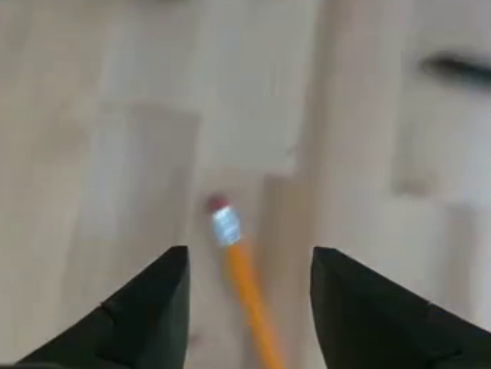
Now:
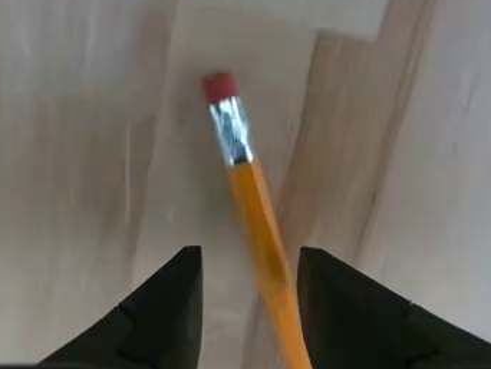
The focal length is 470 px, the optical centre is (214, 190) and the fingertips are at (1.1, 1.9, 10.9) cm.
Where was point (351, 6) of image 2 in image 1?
[279, 162]
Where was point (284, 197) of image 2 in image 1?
[256, 267]
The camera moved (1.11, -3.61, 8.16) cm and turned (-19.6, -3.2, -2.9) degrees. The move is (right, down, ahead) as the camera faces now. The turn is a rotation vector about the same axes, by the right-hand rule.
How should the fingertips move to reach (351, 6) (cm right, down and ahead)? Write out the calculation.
Match in image 1: (279, 162)
Lens distortion: small
Without the rotation = (279, 162) rotated by (19.6, 3.2, 2.9) degrees = (319, -6)
Disparity in x = 319 − 351 = -32 px
Pixels from centre = 319 − 214 = 105 px
Depth = (focal length × move right − pixels from centre × move ahead) / disparity = (470 × 1.11 − 105 × 8.16) / (-32) = (521.7 − 856.8) / (-32) = -335.1 / (-32) = 10.5 cm
Right of the camera = (x − centre x) × depth / focal length = (351 − 214) × 10.5 / 470 = 3.1 cm
Down from the camera = (y − centre y) × depth / focal length = (6 − 190) × 10.5 / 470 = -4.1 cm
Offset = (right, down, depth) − fingertips = (3.1, -4.1, 10.5) − (1.1, 1.9, 10.9) = (2.0, -6.0, -0.4) cm
Between the fingers? no
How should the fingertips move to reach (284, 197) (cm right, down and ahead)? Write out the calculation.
Match in image 1: (256, 267)
Lens distortion: small
Without the rotation = (256, 267) rotated by (19.6, 3.2, 2.9) degrees = (283, 107)
Disparity in y = 107 − 197 = -90 px
Pixels from centre = 107 − 190 = -83 px
Depth = (focal length × move down − pixels from centre × move ahead) / disparity = (470 × (-3.61) − (-83) × 8.16) / (-90) = (-1696.7 − (-677.28)) / (-90) = -1019.42 / (-90) = 11.3 cm
Right of the camera = (x − centre x) × depth / focal length = (284 − 214) × 11.3 / 470 = 1.7 cm
Down from the camera = (y − centre y) × depth / focal length = (197 − 190) × 11.3 / 470 = 0.2 cm
Offset = (right, down, depth) − fingertips = (1.7, 0.2, 11.3) − (1.1, 1.9, 10.9) = (0.6, -1.7, 0.4) cm
Between the fingers? maybe
